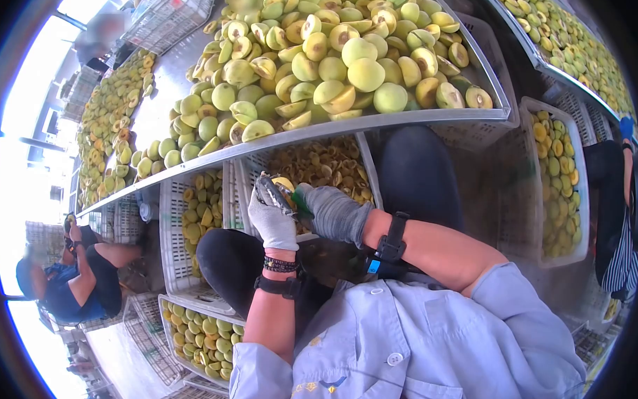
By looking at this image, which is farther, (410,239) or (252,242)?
(252,242)

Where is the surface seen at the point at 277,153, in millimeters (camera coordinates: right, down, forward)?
(-149, -167, 750)

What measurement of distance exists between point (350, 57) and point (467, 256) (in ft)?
1.120

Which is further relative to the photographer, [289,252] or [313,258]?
[313,258]

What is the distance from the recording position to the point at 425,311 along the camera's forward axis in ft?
0.621

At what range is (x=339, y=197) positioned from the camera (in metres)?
0.315

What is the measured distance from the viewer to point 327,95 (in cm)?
31.2

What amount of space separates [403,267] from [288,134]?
0.280 meters

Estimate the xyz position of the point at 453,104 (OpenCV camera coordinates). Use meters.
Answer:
(0.230, -0.164, 0.288)

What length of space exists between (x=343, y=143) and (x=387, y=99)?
1.161 ft

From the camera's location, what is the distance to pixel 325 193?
0.314 meters

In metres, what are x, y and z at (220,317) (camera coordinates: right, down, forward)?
(-0.304, 0.360, 0.533)

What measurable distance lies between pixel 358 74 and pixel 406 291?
1.064 feet

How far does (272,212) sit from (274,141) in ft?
0.414

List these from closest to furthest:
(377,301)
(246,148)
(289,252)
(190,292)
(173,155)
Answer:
(377,301), (289,252), (246,148), (173,155), (190,292)

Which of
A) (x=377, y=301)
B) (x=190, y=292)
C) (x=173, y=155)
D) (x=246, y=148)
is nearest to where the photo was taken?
(x=377, y=301)

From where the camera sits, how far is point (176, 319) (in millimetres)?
593

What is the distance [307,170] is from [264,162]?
0.200 m

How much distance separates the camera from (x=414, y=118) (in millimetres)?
291

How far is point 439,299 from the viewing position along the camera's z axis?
202mm

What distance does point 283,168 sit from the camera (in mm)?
694

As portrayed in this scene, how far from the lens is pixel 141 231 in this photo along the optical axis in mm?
919

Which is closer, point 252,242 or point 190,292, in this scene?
point 252,242
